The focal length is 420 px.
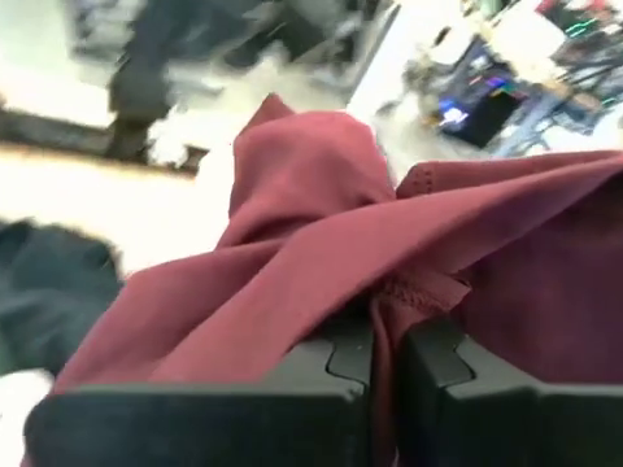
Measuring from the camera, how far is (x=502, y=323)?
0.103 metres

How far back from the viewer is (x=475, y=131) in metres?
3.078

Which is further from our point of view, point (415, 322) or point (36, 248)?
point (36, 248)

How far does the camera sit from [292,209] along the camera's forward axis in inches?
4.48

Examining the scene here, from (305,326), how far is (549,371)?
0.067m

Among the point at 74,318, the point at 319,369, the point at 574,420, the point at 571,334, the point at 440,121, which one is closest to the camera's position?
the point at 574,420

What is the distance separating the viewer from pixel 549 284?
0.101 metres

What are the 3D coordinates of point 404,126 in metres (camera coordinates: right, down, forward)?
(0.654, -0.749, 2.912)

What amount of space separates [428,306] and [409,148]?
108.58 inches

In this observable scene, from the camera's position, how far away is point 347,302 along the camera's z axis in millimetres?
84

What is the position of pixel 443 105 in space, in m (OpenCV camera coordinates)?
(0.999, -0.964, 3.118)

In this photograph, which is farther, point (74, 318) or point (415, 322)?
point (74, 318)

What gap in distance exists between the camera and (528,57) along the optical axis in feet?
8.721

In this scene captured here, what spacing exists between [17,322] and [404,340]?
1.099 feet

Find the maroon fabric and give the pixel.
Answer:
[400,247]

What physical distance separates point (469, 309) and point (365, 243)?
0.036 m

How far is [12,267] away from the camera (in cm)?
36.2

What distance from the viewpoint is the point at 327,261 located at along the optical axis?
90mm
